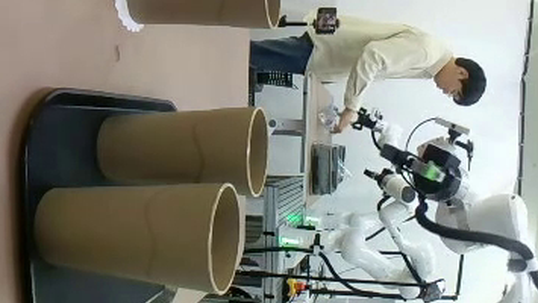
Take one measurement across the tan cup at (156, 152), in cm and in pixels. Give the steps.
Physical span: about 16.9 cm
Endpoints: (97, 152), (267, 152)
Apparent span = 267 - 97 = 170 px
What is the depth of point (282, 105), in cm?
310.9
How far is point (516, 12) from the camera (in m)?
3.21
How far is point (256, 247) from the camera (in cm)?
245.3
